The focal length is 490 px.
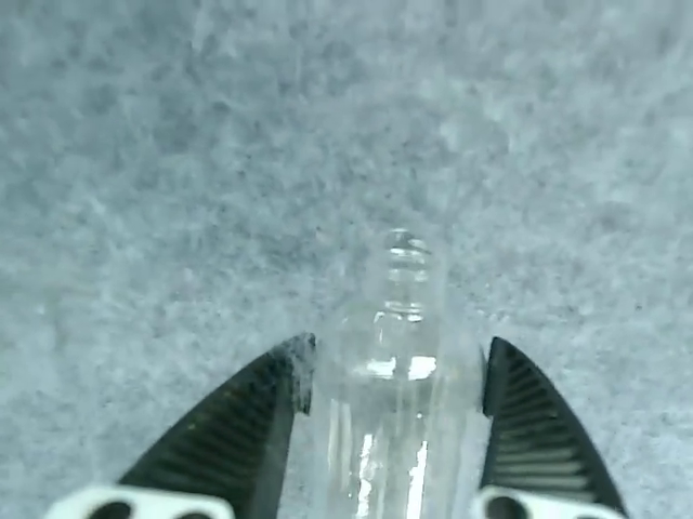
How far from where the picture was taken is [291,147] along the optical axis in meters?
0.116

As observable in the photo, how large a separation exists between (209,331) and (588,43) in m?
0.118

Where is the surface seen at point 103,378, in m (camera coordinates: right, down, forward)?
(-0.077, 0.036, 0.148)

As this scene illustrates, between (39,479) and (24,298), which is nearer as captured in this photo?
(24,298)

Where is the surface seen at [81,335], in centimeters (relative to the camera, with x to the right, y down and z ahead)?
(-8.0, 2.2, 14.1)

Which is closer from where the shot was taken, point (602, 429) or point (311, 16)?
point (311, 16)

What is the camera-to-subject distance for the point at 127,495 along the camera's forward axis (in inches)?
2.87

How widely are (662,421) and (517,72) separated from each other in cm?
11.4

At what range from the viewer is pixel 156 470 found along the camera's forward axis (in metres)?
0.082

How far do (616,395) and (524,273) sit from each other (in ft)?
0.169

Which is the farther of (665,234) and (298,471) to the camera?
(298,471)

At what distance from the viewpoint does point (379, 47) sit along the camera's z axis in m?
0.106

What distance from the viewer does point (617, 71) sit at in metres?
0.106

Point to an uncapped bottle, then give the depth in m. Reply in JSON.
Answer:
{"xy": [404, 324], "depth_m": 0.126}

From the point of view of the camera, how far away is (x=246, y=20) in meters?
0.105

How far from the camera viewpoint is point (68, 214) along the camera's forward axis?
0.125 metres

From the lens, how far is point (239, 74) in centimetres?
10.9

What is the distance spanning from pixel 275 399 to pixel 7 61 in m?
0.097
